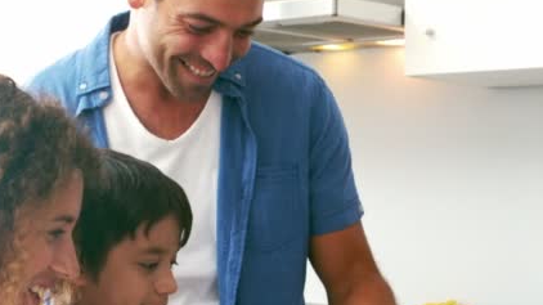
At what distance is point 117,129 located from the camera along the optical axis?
1.29 meters

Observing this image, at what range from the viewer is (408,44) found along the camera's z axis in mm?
2147

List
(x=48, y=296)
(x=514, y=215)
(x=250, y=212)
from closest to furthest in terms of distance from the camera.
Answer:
1. (x=48, y=296)
2. (x=250, y=212)
3. (x=514, y=215)

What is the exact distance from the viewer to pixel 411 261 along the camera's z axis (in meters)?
2.45

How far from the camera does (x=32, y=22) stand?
3.00 meters

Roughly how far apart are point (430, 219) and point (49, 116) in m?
1.72

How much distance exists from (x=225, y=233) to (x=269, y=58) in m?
0.27

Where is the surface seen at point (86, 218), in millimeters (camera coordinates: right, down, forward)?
(-174, 62, 1024)

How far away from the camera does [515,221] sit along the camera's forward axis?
2.29 metres

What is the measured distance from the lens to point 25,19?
3014 mm

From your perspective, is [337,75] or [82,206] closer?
[82,206]

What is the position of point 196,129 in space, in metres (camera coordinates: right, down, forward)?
(-0.09, -0.03, 1.32)

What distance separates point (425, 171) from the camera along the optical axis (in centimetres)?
244

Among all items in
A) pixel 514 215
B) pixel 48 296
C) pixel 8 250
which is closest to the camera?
pixel 8 250

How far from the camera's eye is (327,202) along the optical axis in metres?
1.47

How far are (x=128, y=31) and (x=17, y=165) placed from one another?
2.18 ft

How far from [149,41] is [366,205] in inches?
52.1

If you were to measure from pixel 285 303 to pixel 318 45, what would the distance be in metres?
1.21

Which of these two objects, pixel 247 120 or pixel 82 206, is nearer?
pixel 82 206

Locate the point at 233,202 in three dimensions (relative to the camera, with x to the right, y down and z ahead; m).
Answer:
(-0.05, 0.06, 1.34)

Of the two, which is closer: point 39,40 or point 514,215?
point 514,215

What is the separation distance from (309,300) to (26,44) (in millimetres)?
1080

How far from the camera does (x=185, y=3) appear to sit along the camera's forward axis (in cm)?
125
